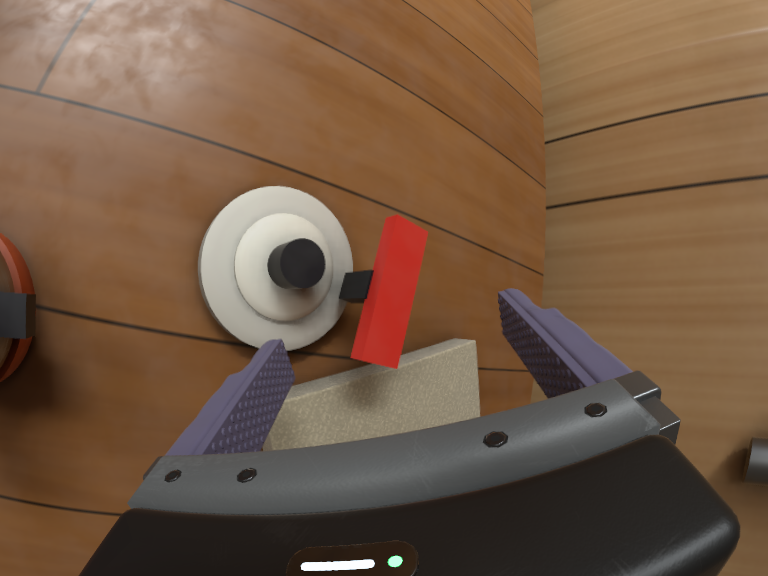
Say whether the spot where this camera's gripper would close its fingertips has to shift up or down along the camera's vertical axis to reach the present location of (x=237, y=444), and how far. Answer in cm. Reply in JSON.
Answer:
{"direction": "down", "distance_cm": 3.0}

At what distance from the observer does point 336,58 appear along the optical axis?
1.002ft

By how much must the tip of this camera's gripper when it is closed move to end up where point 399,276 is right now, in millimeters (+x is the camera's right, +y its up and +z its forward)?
(6, 33, 65)

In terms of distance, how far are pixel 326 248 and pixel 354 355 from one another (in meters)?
0.08

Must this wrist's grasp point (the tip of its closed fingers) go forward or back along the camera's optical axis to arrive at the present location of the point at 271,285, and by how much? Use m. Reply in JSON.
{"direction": "forward", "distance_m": 0.059}

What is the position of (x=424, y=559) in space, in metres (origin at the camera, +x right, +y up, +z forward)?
(0.005, -0.037, 0.041)

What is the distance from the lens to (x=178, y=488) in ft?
0.21

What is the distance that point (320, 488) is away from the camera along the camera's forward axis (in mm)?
60

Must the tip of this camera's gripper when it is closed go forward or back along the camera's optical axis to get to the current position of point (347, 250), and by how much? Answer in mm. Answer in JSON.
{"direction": "forward", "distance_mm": 107}

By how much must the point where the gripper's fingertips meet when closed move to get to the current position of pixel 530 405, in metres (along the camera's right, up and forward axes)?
(0.026, 0.001, -0.115)

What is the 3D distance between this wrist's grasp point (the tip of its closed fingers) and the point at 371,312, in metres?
0.06

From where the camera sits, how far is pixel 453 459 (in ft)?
0.20

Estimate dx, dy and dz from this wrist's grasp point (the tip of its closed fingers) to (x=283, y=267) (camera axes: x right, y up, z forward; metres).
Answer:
(-0.066, 0.038, 0.040)

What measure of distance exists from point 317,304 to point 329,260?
1.32 inches

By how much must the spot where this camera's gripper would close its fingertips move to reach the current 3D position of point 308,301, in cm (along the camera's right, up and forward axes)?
(-5.8, 1.5, 7.6)

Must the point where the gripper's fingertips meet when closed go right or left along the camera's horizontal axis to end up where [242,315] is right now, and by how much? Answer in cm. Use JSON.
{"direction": "left", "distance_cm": 9.9}

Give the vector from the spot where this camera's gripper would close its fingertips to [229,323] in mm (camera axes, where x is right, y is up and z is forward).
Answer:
(-107, 1, 49)

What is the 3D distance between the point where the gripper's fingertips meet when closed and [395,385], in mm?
128

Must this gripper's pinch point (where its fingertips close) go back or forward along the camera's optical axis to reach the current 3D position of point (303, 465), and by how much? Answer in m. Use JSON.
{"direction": "back", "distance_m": 0.116}

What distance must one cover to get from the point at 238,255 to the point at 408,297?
0.387 ft
